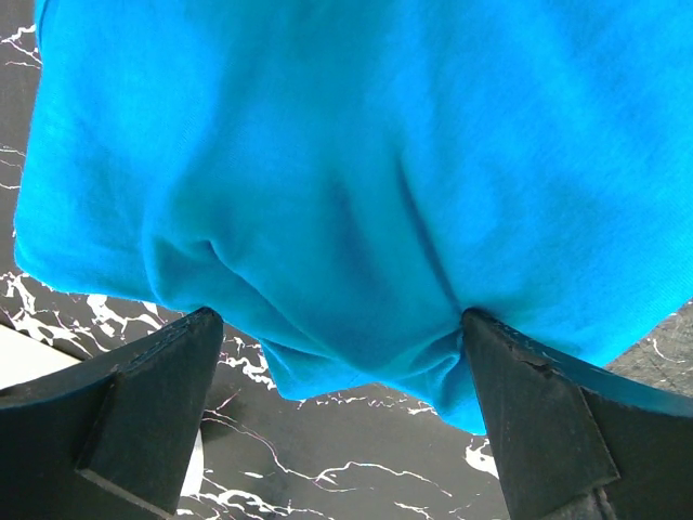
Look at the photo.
Prompt: I need the approach-axis distance from the fingertips to the teal-blue soft cloth t-shirt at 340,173. Answer in a sentence.
Response: The along-axis distance from the fingertips to the teal-blue soft cloth t-shirt works out to 1.1cm.

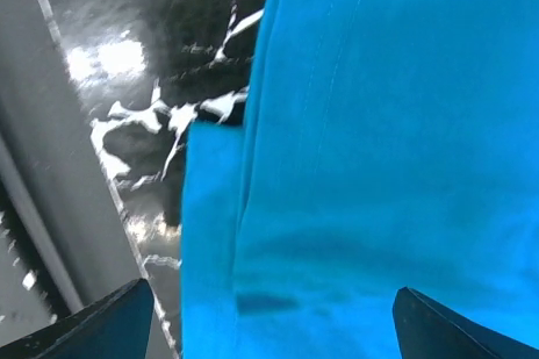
Prompt: I need the approach-axis distance from the fingertips to the cloth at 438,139. Answer in a sentence.
Response: The along-axis distance from the fingertips to the cloth works out to 3.5cm.

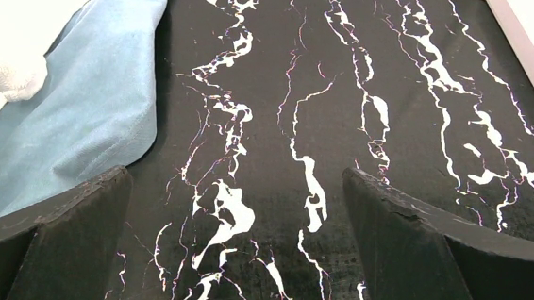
Prompt: I need the approach-axis distance from the fingertips to the cloth at 87,124. Answer in a sentence.
Response: The along-axis distance from the fingertips to the cloth at 87,124 works out to 9.1cm.

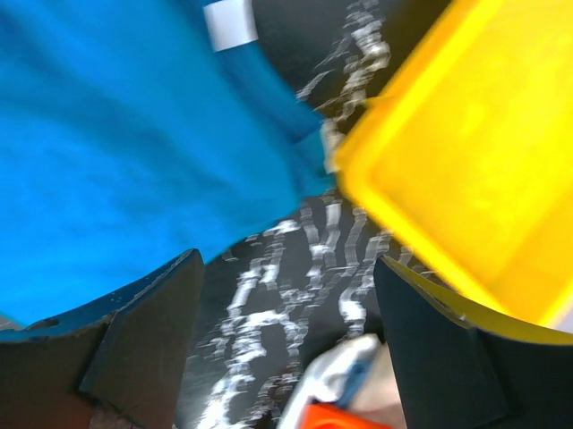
Prompt: I need the approach-axis distance from the fingertips to the cloth at 146,152. Answer in a sentence.
Response: The along-axis distance from the fingertips to the cloth at 146,152 works out to 6.9cm.

